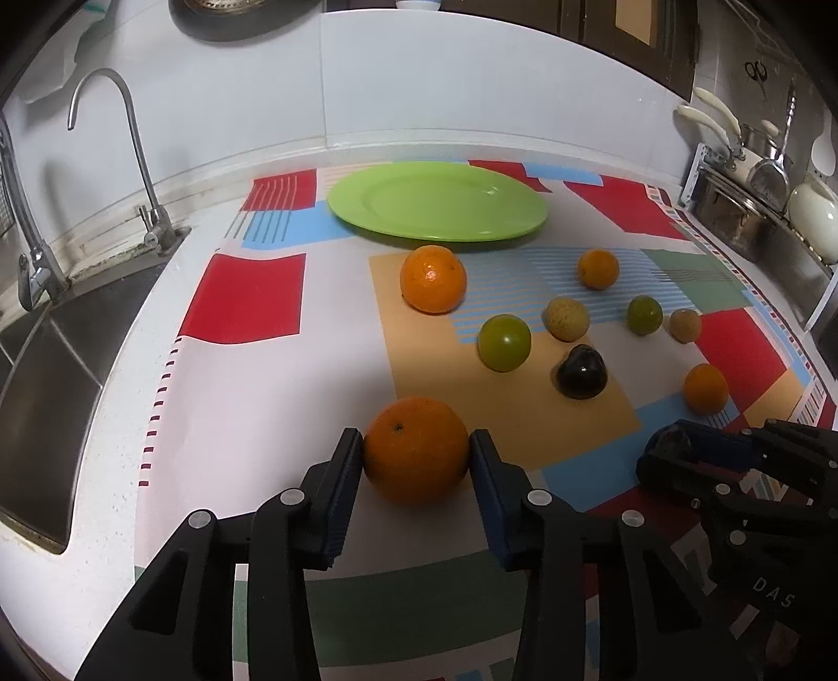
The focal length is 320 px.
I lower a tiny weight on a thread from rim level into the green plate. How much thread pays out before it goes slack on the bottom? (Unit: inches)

0.6

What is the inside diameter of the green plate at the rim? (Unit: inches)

7.6

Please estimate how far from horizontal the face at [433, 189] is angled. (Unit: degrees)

4

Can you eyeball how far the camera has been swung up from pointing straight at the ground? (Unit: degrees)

43

